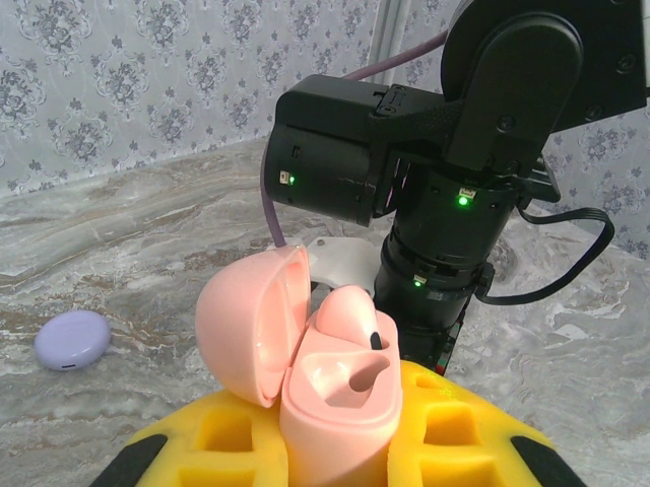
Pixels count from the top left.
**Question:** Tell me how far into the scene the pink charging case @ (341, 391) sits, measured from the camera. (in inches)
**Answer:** 2.9 in.

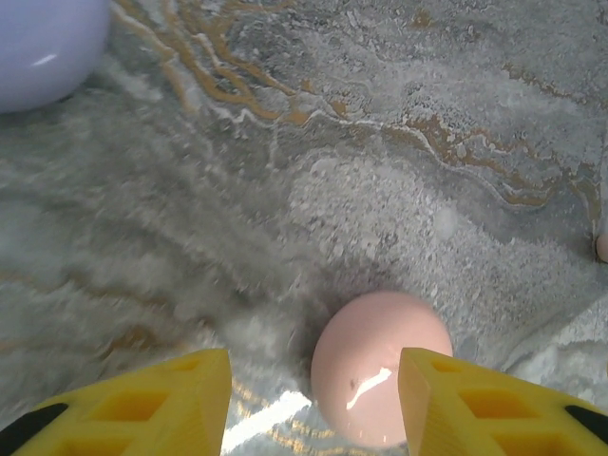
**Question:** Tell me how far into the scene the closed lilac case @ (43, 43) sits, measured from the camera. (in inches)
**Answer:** 2.9 in.

